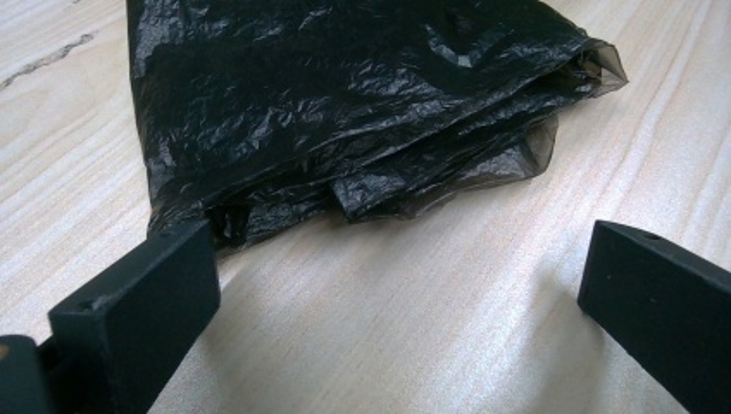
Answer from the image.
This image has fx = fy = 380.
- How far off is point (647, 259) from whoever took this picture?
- About 7.0 centimeters
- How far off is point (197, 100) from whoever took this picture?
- About 10.0 centimeters
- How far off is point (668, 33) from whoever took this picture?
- About 14.5 centimeters
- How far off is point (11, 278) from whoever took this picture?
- About 10.2 centimeters
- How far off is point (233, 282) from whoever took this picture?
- About 10.2 centimeters
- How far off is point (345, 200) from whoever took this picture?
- About 9.1 centimeters
